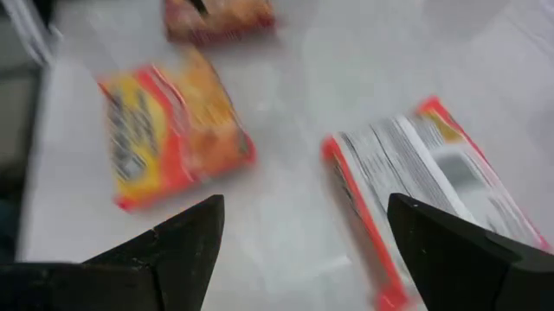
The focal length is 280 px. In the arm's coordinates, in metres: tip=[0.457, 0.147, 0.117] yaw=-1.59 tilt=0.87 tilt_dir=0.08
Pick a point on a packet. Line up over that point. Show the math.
Packet: pixel (179, 142)
Spot straight below the gripper: (309, 255)
Error right in the image: about -0.100 m
Error up in the image: about 0.083 m
Image right, in the arm's axes = (cos(yaw), sin(yaw)) = (cos(-1.59), sin(-1.59)) = (-0.019, -1.000)
Image up, in the arm's axes = (-sin(yaw), cos(yaw)) = (1.000, -0.019)
Move = error right * image right + error up * image up = -0.100 * (-0.019, -1.000) + 0.083 * (1.000, -0.019) = (0.085, 0.098) m
New position = tip + move = (0.457, 0.147) + (0.085, 0.098) = (0.542, 0.245) m
Distance to move = sqrt(0.085^2 + 0.098^2) = 0.130 m
Lined up before moving (within 0.02 m)? 0.130 >= 0.02, so no
